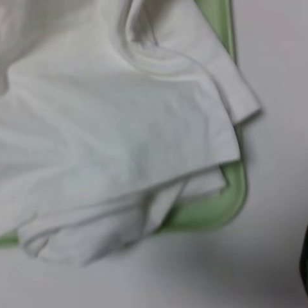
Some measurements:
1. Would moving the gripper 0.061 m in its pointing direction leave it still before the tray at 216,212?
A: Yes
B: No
A
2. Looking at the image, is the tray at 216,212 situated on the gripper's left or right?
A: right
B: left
A
